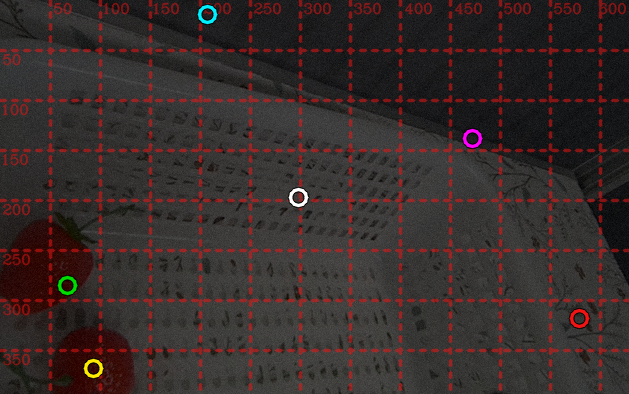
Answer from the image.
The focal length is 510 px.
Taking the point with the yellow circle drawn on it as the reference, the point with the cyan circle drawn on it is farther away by 205mm.
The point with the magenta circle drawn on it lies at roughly 669mm from the camera.
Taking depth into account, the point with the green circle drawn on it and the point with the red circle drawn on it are 512mm apart.
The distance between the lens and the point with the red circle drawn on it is 567mm.
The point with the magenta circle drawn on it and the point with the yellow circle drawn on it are 547mm apart.
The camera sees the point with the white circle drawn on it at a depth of 345mm.
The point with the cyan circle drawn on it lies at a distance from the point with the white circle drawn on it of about 202mm.
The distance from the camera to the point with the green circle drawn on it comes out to 256mm.
